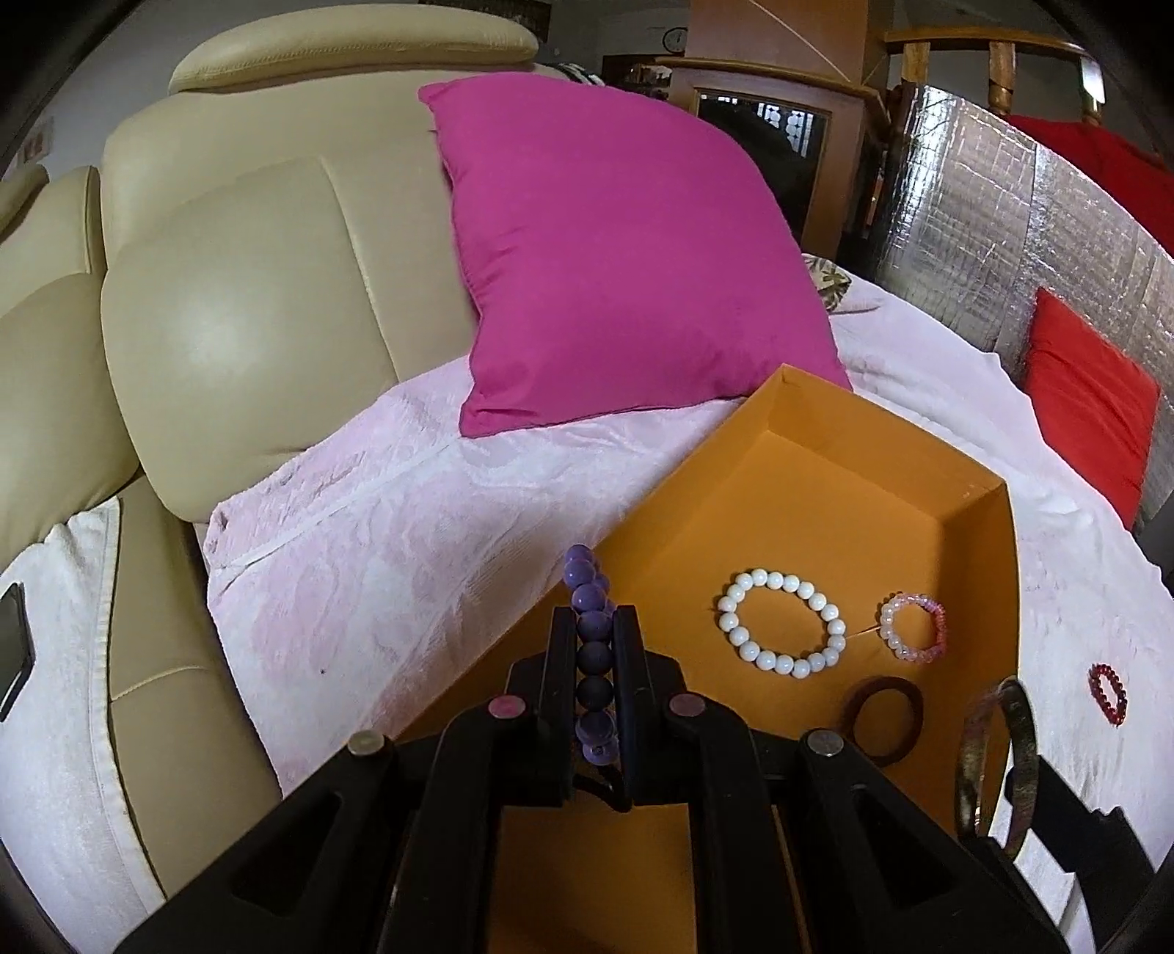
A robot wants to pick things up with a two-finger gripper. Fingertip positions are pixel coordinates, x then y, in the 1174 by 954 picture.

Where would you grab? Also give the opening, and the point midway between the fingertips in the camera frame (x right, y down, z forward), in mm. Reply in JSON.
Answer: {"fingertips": [[712, 579], [849, 676]], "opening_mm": 90, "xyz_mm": [98, 62, 205]}

